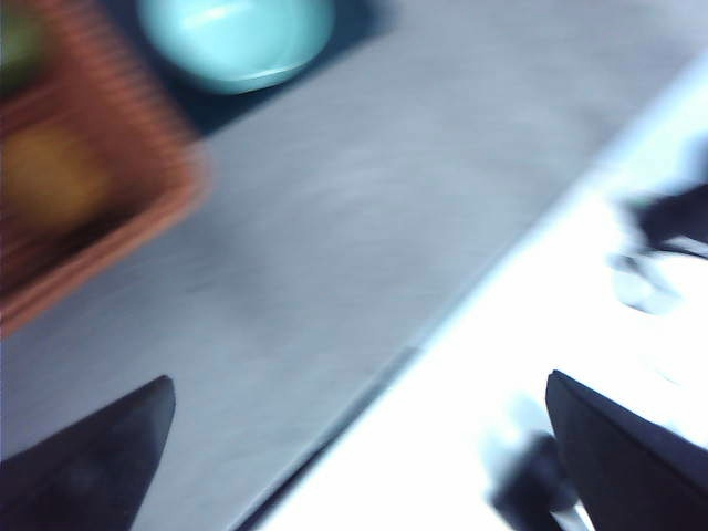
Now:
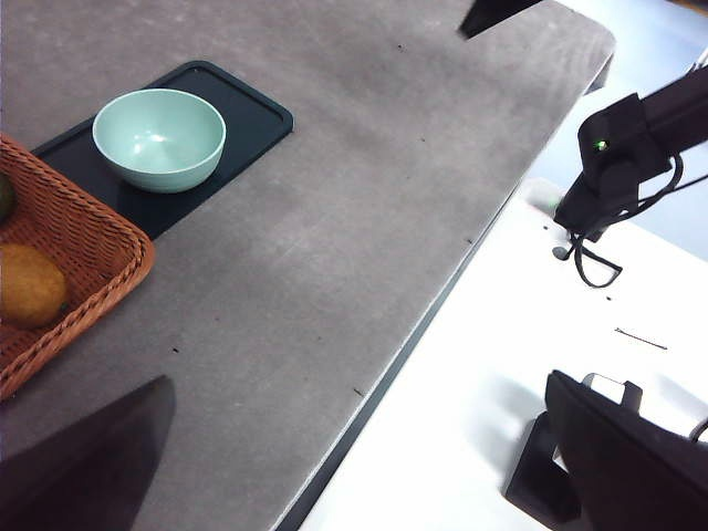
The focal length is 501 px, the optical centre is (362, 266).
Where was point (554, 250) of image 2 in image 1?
[607, 256]
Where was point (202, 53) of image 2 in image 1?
out of view
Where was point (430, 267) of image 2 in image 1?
[477, 247]
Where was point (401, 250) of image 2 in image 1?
[451, 221]
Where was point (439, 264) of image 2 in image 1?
[487, 247]
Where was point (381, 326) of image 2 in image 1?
[412, 306]
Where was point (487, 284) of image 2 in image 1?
[530, 280]
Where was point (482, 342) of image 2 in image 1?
[509, 343]
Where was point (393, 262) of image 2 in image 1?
[440, 234]
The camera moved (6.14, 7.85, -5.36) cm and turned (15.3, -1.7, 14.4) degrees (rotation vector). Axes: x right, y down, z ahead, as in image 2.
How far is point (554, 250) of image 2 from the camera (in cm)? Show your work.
Match in image 1: (607, 256)
Lens distortion: small
With the camera's turn undone = (607, 256) rotated by (-15.3, 1.7, -14.4) degrees = (636, 326)
Parallax in x = 636 - 554 = 82 px
Pixels from centre = 636 - 362 = 274 px
Depth = (focal length × move right - pixels from centre × move ahead) / parallax = (501 × 6.14 - 274 × (-5.36)) / 82 = (3076.14 - (-1468.64)) / 82 = 4544.78 / 82 = 55.4 cm
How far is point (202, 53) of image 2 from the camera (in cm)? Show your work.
Match in image 1: out of view, so can't triangulate
Estimated depth ≈ 65.3 cm
